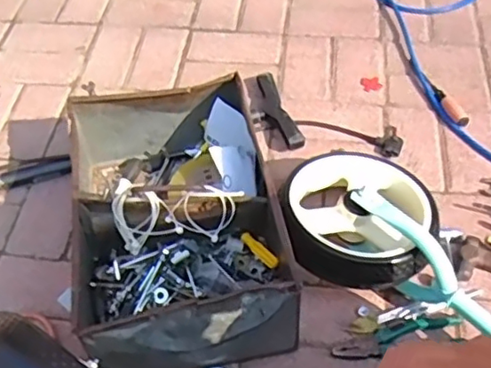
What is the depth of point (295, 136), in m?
1.076
